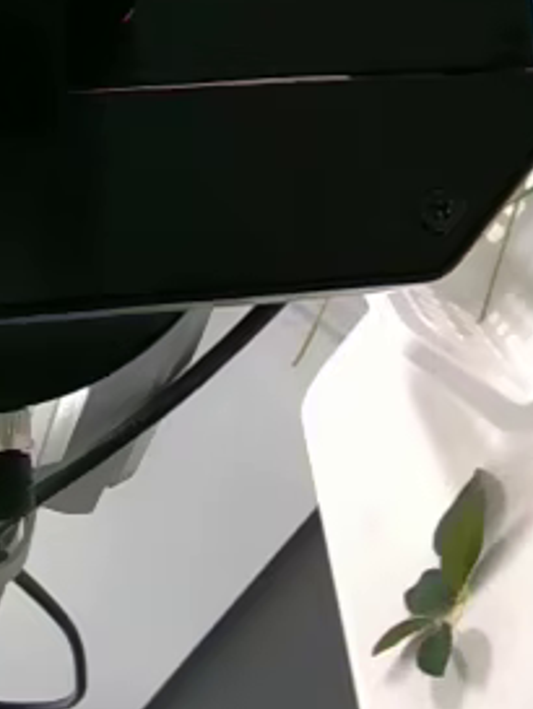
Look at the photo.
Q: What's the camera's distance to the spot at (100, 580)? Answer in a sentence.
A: The distance from the camera to the spot at (100, 580) is 109.8 inches.
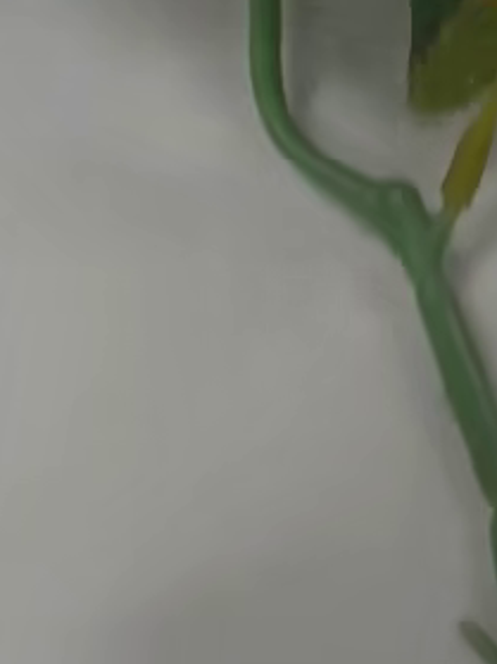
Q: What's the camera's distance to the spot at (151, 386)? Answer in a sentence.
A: The distance from the camera to the spot at (151, 386) is 5.5 inches.
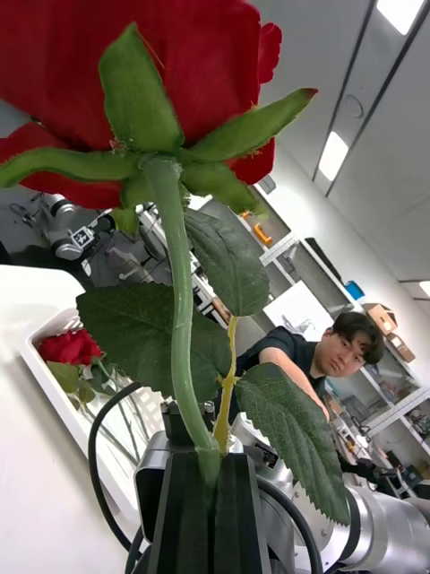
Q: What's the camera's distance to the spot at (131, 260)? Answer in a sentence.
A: The distance from the camera to the spot at (131, 260) is 141.8 inches.
